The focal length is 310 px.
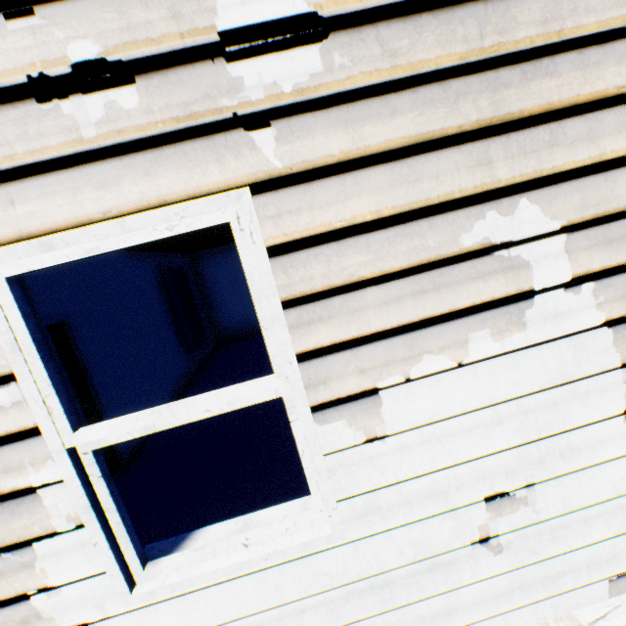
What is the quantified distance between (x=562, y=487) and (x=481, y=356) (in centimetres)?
85

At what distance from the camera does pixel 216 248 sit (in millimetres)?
10750

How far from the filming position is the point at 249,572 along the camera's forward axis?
1.45 metres

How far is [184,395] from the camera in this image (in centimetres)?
675

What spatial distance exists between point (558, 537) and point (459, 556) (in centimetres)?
53

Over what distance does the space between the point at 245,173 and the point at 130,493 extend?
4.32 m

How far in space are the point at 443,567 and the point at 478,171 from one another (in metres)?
1.86

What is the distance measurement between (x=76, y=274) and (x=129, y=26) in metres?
4.62

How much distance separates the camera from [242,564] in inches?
56.0

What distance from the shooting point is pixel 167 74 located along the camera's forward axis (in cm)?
108

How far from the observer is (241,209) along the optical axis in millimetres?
1168

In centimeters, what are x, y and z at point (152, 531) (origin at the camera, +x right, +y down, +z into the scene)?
(-162, 220, 314)

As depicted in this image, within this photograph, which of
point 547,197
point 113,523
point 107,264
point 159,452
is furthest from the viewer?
point 107,264

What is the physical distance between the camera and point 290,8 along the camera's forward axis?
1.09 metres

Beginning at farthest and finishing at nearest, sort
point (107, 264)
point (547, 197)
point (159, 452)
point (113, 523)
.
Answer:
point (107, 264), point (159, 452), point (113, 523), point (547, 197)

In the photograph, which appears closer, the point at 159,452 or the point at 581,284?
the point at 581,284

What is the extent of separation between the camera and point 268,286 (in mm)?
1225

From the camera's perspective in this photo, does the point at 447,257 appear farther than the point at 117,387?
No

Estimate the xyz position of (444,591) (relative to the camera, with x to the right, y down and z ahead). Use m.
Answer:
(0.67, 1.41, 1.58)

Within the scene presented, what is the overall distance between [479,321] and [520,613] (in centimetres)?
164

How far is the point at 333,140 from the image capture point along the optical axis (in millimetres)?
1173

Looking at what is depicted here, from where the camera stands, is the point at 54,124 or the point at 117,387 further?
the point at 117,387

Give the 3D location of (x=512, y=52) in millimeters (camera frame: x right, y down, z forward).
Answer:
(754, -987, 1186)
